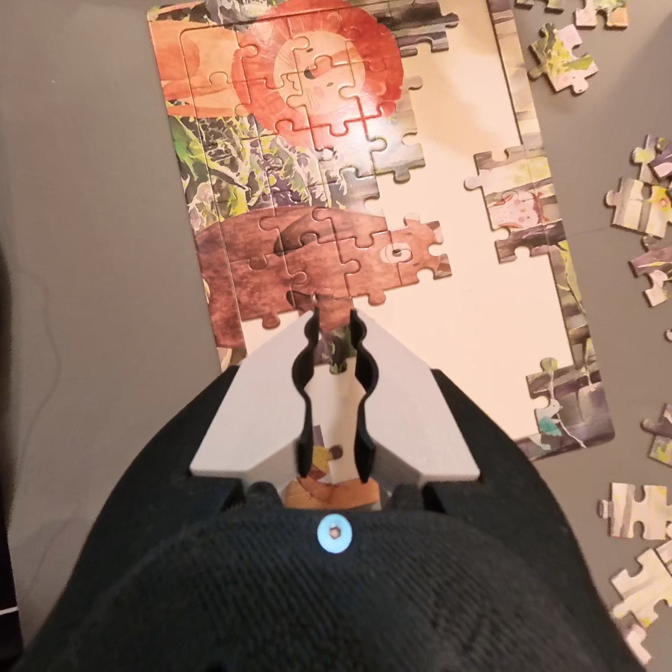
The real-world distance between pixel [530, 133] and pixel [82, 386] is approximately 301 mm.
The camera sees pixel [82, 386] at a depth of 155 mm.
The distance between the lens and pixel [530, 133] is 176 mm.
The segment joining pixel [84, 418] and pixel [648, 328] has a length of 333 mm.
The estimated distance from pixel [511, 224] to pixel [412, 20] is 139 mm.
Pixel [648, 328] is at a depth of 174 mm.
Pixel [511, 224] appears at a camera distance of 172 mm.
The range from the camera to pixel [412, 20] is 174 mm.
